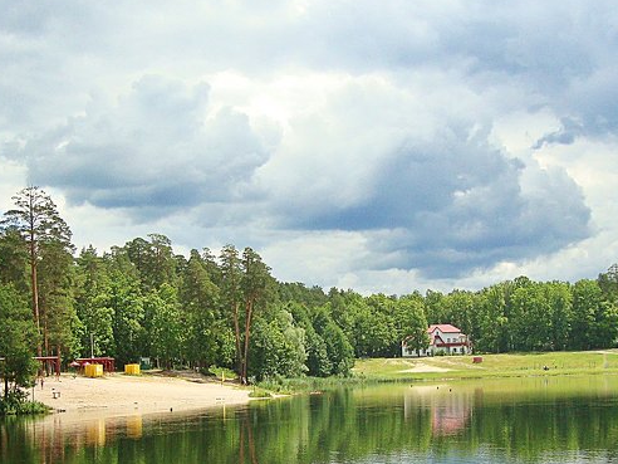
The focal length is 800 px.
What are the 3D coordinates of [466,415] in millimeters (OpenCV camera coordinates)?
(11896, 13896, 59050)

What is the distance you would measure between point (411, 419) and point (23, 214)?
1715 inches

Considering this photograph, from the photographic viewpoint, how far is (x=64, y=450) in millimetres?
40571

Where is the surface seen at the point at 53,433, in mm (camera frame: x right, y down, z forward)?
(-16523, 12998, 49922)

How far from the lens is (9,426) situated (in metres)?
55.6

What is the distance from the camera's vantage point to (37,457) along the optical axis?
1516 inches

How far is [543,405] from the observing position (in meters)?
64.7

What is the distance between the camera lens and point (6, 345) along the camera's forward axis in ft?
210

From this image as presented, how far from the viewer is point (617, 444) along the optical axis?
1483 inches

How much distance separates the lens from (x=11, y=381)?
220 ft

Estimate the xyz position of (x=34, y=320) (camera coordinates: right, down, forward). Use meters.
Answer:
(-25.92, 8.39, 74.17)

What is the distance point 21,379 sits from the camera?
2558 inches

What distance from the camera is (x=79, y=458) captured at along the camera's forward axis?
3754 cm
